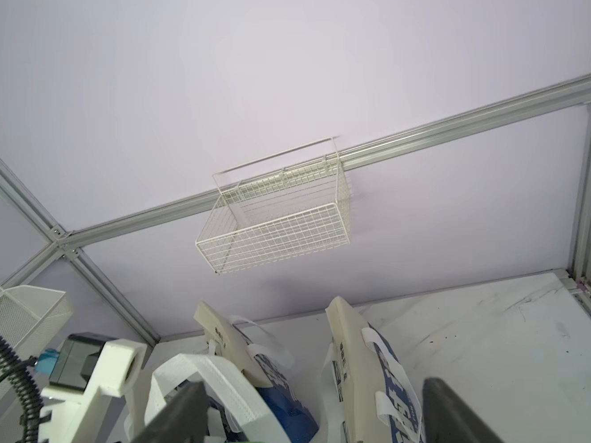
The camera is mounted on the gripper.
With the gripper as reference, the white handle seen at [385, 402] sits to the right.
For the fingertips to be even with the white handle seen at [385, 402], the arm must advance 17.7 cm.
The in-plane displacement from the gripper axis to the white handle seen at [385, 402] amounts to 9.0 cm right and 25.9 cm down.
